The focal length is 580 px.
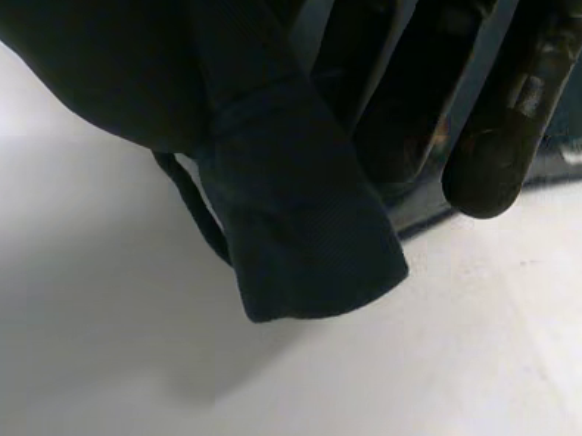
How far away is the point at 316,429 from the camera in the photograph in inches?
7.60

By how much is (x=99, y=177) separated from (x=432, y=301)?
13.5cm

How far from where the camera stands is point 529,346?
0.246 metres

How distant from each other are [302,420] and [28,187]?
11.7 cm

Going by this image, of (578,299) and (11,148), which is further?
(578,299)

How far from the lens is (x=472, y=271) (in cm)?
24.9

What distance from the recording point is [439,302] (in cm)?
23.5

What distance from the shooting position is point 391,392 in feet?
0.688

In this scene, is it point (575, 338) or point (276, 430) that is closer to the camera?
point (276, 430)

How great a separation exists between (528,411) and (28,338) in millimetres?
188

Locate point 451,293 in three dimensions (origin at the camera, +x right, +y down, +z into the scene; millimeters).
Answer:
(66, 31, 239)

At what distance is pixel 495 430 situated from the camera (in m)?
0.223

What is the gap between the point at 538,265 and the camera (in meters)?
0.268

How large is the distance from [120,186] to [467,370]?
0.149m

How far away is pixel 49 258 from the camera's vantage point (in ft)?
0.597

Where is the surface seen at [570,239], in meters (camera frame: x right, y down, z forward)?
(0.140, 0.011, 0.286)

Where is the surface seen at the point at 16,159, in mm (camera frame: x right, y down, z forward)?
(-89, -19, 190)

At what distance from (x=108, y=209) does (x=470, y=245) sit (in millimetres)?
153

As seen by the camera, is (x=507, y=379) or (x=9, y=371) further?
(x=507, y=379)

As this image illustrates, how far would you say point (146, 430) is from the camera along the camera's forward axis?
0.174 meters
